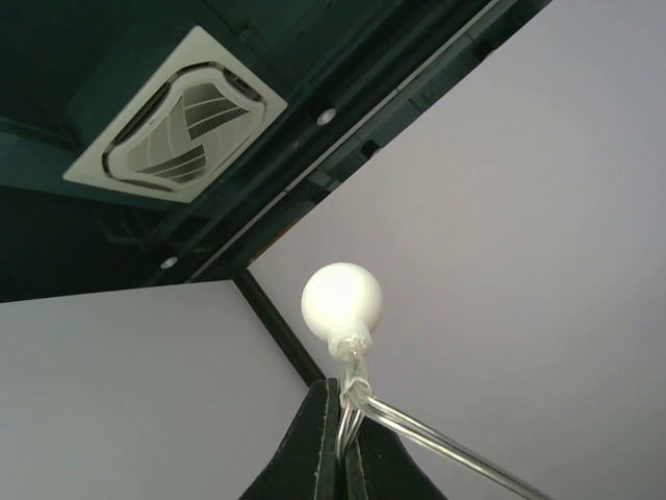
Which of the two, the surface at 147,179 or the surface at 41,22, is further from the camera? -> The surface at 147,179
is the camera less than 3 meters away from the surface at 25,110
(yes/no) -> Yes
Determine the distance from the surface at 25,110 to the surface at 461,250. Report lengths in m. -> 2.04 meters
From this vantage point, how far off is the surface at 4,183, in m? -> 1.92 meters
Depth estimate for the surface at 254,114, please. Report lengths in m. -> 2.32 meters
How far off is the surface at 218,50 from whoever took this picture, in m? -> 1.82 meters
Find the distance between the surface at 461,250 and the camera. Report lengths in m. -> 0.69 meters
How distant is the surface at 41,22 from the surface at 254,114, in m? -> 1.01 meters
